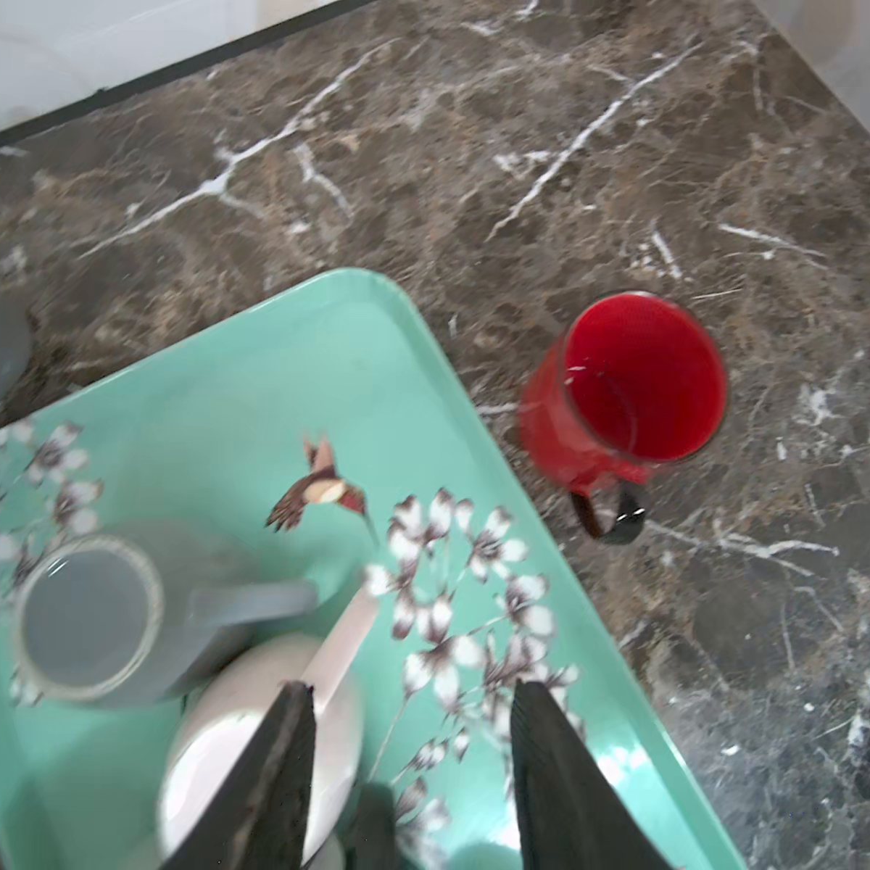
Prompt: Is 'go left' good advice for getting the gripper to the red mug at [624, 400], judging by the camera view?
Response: no

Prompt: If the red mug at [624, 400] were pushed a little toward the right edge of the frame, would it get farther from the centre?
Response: yes

